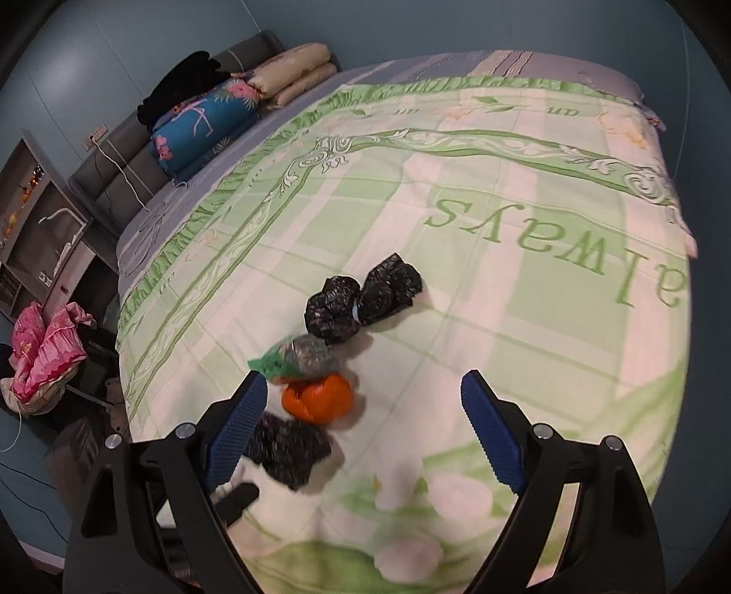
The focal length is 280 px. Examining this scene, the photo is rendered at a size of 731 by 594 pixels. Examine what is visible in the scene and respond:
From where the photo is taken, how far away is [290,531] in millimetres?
181

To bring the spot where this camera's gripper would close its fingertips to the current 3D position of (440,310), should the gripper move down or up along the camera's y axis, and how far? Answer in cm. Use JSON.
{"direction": "up", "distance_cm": 2.4}

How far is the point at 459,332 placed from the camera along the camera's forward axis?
9.52 inches

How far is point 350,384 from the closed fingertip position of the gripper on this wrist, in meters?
0.135

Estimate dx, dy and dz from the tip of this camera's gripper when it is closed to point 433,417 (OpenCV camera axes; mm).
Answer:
(55, 62, 80)

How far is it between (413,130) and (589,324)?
1.513 feet

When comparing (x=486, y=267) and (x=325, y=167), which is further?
(x=325, y=167)

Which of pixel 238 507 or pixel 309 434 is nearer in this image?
pixel 238 507

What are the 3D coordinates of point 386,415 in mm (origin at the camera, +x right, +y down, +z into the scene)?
(18, 101, 225)

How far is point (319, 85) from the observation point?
1345 mm

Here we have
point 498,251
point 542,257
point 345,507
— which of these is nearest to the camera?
point 345,507

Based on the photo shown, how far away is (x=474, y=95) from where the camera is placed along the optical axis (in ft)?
1.567

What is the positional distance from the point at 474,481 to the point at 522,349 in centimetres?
11.5

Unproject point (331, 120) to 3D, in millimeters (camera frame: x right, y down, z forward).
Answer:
(-96, -510, 697)

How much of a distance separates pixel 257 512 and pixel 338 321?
215 millimetres

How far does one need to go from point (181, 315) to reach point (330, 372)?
38.1 cm

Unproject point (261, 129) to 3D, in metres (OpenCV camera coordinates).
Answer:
(-0.493, -0.790, 1.097)

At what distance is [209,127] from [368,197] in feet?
3.950

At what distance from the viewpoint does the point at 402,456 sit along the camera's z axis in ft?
0.652

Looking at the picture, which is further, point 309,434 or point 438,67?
point 438,67

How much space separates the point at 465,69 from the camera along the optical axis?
0.722 meters

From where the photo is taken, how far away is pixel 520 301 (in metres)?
0.230

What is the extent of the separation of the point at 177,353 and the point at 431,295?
1.324ft

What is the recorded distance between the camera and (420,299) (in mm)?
278

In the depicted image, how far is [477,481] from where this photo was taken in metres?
0.164

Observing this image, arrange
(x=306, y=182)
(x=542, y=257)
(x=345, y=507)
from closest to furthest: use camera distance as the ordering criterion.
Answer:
(x=345, y=507) < (x=542, y=257) < (x=306, y=182)

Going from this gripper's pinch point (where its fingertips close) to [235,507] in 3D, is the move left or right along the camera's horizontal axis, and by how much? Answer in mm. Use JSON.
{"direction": "left", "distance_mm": 85}
